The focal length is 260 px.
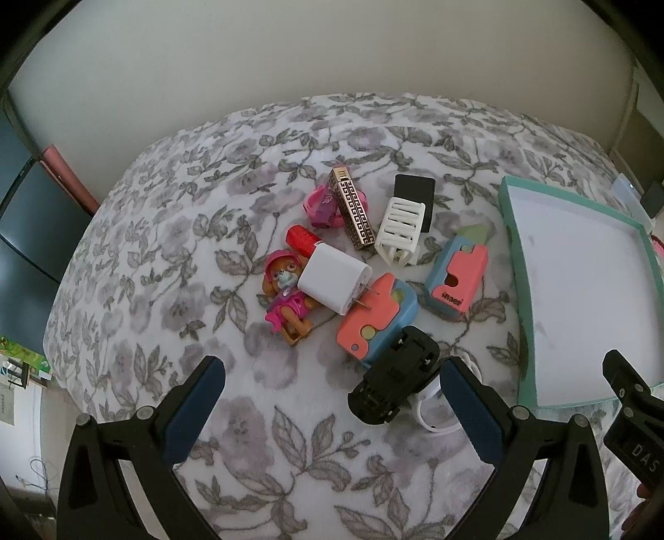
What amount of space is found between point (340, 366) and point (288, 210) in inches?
7.03

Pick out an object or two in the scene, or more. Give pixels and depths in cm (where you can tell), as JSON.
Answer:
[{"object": "black toy car", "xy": [394, 376], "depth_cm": 15.9}, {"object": "gold patterned bar", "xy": [353, 208], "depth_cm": 21.8}, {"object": "black block", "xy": [415, 193], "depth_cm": 22.0}, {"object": "white charger plug", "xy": [334, 285], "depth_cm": 18.2}, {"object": "dark cabinet", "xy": [25, 220]}]

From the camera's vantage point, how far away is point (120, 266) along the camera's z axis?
311 millimetres

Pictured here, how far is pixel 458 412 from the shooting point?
0.084 meters

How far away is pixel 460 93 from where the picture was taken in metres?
0.353

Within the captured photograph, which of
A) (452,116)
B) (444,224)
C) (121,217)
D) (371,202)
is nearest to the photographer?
(444,224)

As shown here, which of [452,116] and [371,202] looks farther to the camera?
[452,116]

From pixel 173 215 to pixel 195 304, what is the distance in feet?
0.580

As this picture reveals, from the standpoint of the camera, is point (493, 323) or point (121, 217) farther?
point (121, 217)

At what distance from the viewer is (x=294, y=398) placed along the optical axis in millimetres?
186

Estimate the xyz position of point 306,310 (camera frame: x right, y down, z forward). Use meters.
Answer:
(-0.020, 0.020, 0.202)

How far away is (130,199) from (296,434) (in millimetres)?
570

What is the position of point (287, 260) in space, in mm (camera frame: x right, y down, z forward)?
(-36, -20, 209)

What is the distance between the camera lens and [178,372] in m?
0.213

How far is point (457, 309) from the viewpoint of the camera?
17.2 centimetres

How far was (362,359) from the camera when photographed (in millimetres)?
172

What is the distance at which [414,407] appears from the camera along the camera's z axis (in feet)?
0.500

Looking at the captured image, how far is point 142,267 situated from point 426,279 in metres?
0.360
